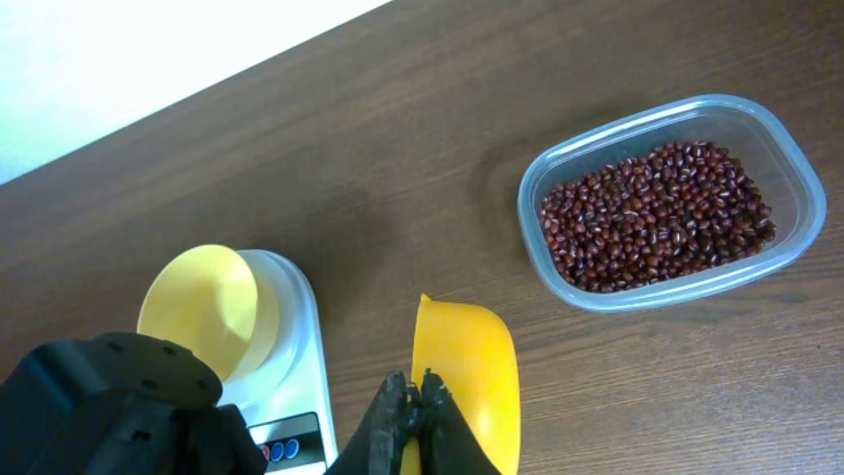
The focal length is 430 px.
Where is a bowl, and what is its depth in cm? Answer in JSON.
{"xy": [719, 118], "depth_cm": 27.4}
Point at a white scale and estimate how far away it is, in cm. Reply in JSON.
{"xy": [280, 395], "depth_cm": 35.9}
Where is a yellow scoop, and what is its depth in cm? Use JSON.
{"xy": [201, 314], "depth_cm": 38.5}
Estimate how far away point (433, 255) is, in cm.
37.9
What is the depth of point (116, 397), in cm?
15.2
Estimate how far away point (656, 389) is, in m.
0.294
